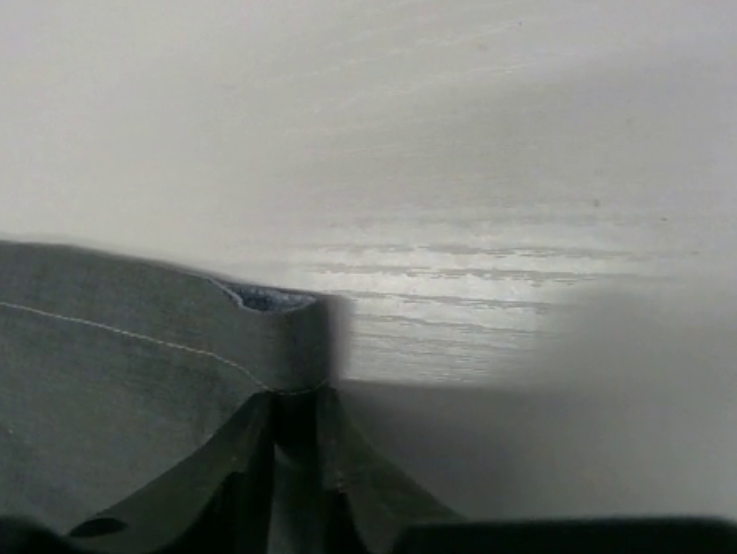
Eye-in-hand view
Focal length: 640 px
Quick one: depth of point (330, 313)?

Around 14.3 centimeters.

Please compare point (312, 293) and point (687, 129) and say which is nearer to the camera.

That's point (687, 129).

Give the 3D distance separating point (581, 448) and point (330, 313).

That's roughly 5.9 centimeters.

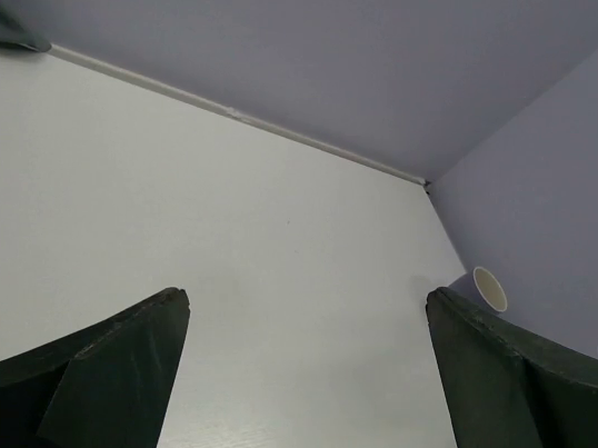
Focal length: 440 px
Quick one: depth of point (478, 17)?

Around 68.5 centimeters.

Please compare point (485, 282) and point (0, 356) and say which is nearer to the camera.

That's point (0, 356).

Give the 3D distance separating point (146, 26) and point (478, 17).

That's roughly 49.7 centimeters.

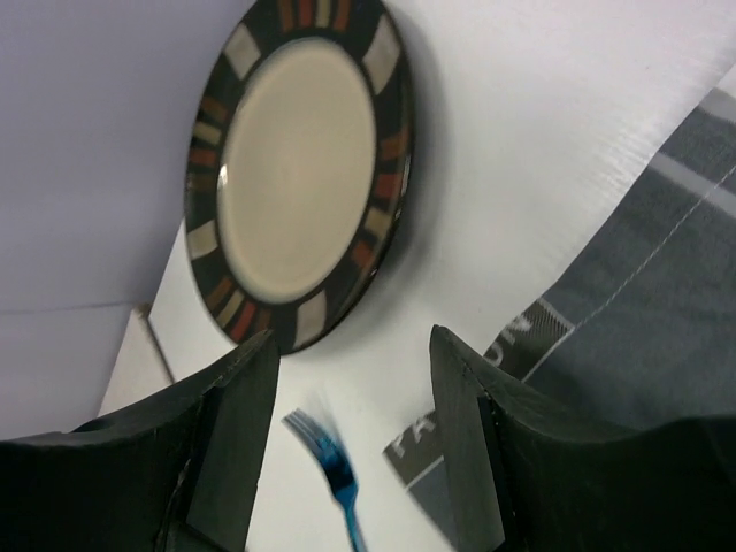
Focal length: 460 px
Quick one: depth of point (604, 230)?

Around 15.7 centimeters.

Please compare point (431, 135) and point (144, 436) and say which is nearer to the camera.

That's point (144, 436).

Give the 3D distance separating point (604, 230) and point (144, 436).

That's roughly 15.2 centimeters.

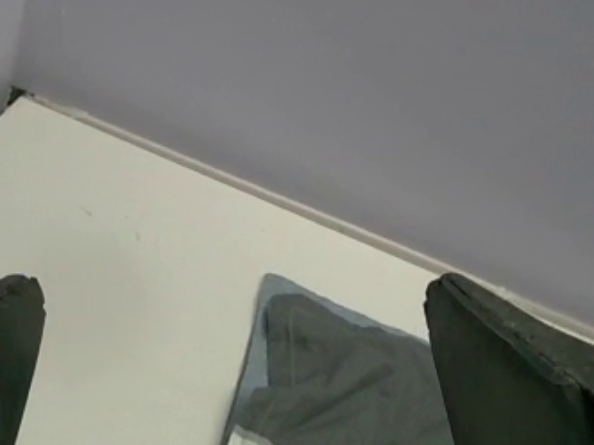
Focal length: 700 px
Quick one: depth of point (494, 354)?

Around 11.2 centimeters.

Please compare point (274, 74) and point (158, 340) and say which is nearer to the camera.

That's point (158, 340).

Give the 3D distance separating point (274, 74) and point (158, 340).

That's roughly 30.6 centimeters.

